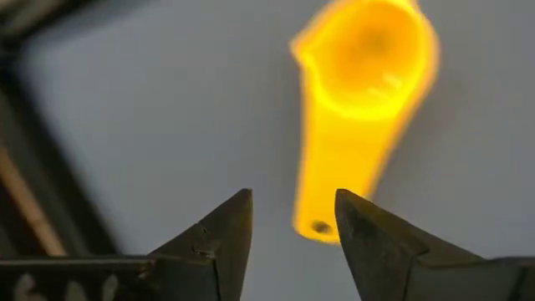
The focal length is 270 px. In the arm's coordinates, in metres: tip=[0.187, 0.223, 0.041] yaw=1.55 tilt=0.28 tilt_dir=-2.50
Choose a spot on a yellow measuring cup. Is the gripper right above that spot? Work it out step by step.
Yellow measuring cup: pixel (364, 48)
Going straight down, the gripper lands at: (301, 179)
Error right in the picture ≈ 0.031 m
Error up in the picture ≈ 0.066 m
Picture right, in the arm's axes = (cos(yaw), sin(yaw)) = (cos(1.55), sin(1.55)) = (0.021, 1.000)
Picture up, in the arm's axes = (-sin(yaw), cos(yaw)) = (-1.000, 0.021)
Move = error right × picture right + error up × picture up = 0.031 × (0.021, 1.000) + 0.066 × (-1.000, 0.021) = (-0.065, 0.032) m
Target = tip + move = (0.187, 0.223) + (-0.065, 0.032) = (0.122, 0.255) m
Length of the move = √((-0.065)² + 0.032²) = 0.072 m
Lined up (within 0.02 m)? 0.072 ≥ 0.02, so no
